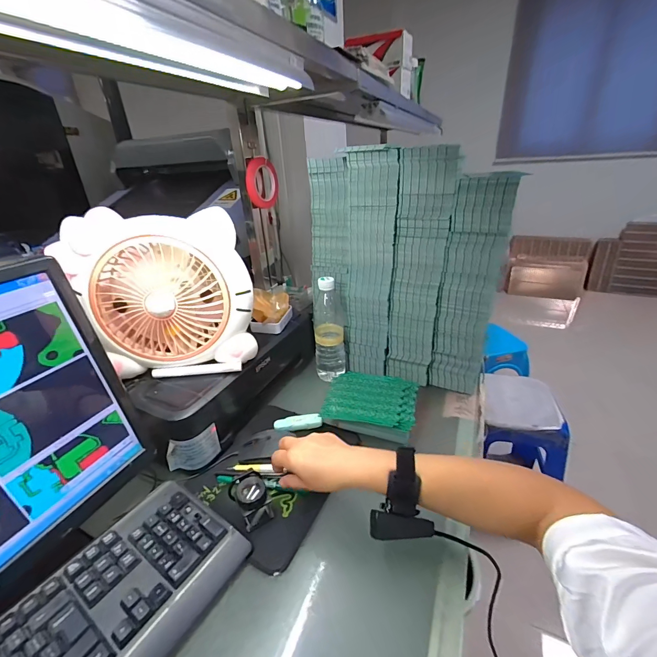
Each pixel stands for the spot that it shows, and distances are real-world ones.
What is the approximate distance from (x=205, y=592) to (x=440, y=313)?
1.756 feet

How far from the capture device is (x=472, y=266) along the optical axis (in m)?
0.568

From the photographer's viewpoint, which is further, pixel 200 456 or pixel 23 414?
pixel 23 414

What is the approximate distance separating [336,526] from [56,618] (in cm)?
30.3

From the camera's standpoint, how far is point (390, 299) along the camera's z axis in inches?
25.69

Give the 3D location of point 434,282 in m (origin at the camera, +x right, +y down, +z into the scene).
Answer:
(0.192, -0.083, 0.607)

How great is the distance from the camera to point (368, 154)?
55.7 centimetres

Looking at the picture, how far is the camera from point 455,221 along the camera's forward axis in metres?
0.553

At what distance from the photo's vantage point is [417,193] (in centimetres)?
55.6

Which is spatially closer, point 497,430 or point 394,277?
point 394,277

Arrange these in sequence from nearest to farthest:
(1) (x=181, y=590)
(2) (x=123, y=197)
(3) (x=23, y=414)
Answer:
(1) (x=181, y=590)
(3) (x=23, y=414)
(2) (x=123, y=197)

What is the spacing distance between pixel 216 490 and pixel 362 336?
1.284 feet

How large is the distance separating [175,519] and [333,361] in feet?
1.287

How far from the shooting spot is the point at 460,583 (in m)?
0.388

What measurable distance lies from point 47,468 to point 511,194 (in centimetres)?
70.1

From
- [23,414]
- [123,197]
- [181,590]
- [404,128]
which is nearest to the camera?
[181,590]

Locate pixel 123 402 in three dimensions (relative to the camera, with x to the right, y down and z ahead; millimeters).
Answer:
(-271, 98, 442)

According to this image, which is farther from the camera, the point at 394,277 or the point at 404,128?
the point at 404,128

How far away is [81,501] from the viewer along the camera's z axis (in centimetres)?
40.1

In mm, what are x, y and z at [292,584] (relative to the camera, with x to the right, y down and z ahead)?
(-43, 300, 391)

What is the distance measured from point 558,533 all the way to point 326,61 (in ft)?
2.393

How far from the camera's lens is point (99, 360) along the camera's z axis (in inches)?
16.38

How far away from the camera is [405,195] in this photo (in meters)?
0.565
